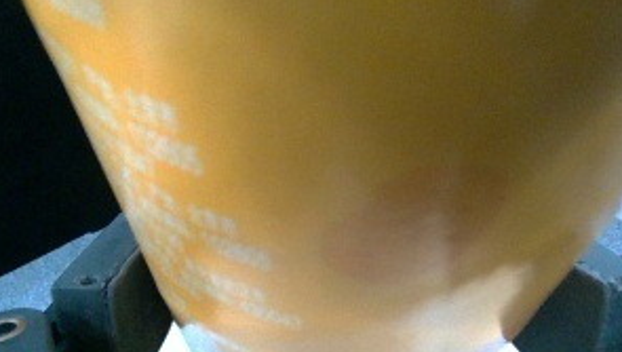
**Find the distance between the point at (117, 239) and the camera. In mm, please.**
82

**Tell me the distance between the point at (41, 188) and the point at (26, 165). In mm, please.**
69

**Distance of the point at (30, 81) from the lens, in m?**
0.938

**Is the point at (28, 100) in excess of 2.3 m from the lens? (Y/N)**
N

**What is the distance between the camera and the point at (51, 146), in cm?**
102.3

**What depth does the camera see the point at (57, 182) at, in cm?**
106.8

